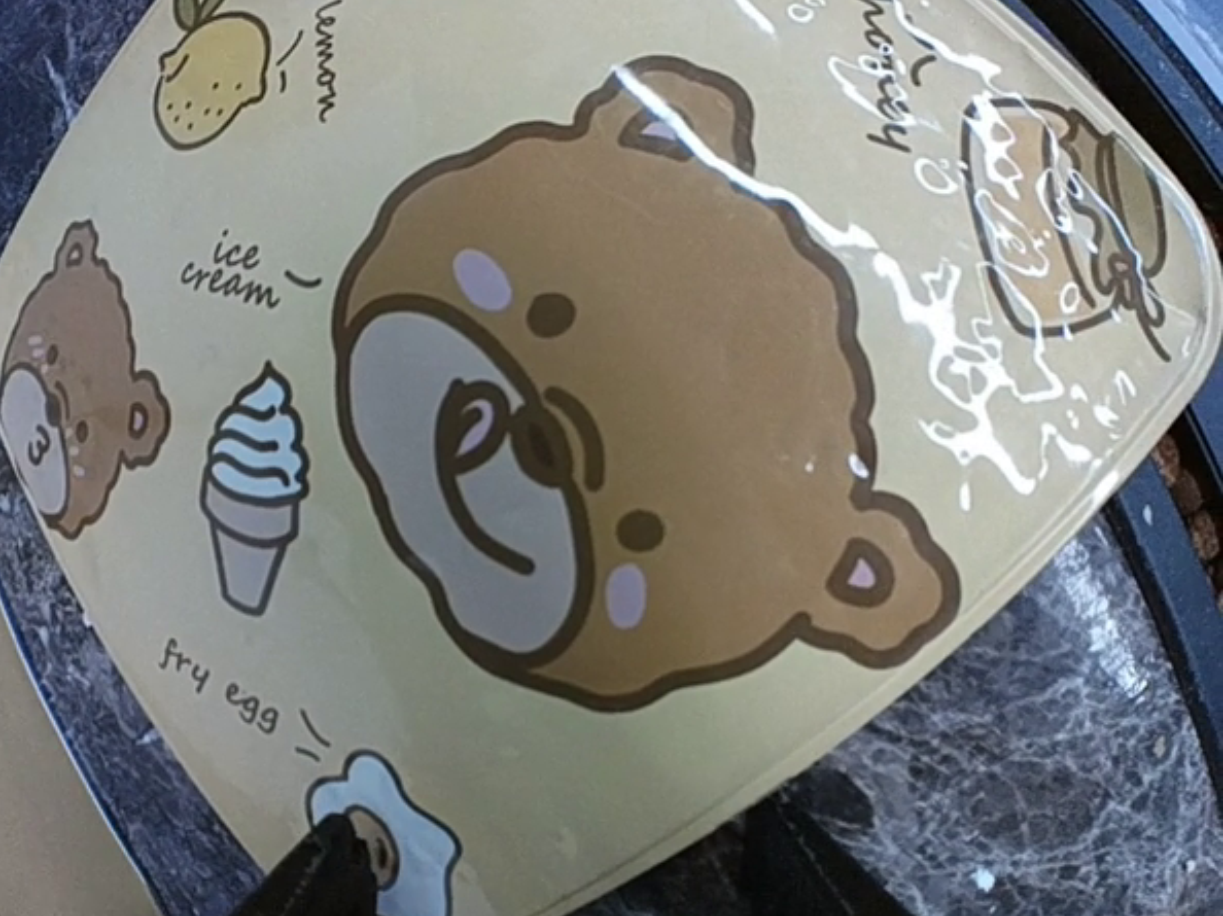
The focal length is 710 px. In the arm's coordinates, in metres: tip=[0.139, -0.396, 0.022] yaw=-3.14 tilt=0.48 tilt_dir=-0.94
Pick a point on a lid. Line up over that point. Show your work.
Lid: at (538, 392)
Where the gripper would land: (563, 845)
Gap right in the image: about -0.002 m
Gap up in the image: about 0.065 m
Image right, in the arm's axes = (cos(yaw), sin(yaw)) = (cos(-3.14), sin(-3.14)) = (-1.000, -0.002)
Image up, in the arm's axes = (-sin(yaw), cos(yaw)) = (0.002, -1.000)
Move = gap right * image right + gap up * image up = -0.002 * (-1.000, -0.002) + 0.065 * (0.002, -1.000) = (0.002, -0.065) m
Goal = tip + move = (0.139, -0.396) + (0.002, -0.065) = (0.141, -0.461) m
Length of the move = sqrt(0.002^2 + (-0.065)^2) = 0.065 m
Lined up before the move (within 0.02 m)? 0.065 >= 0.02, so no
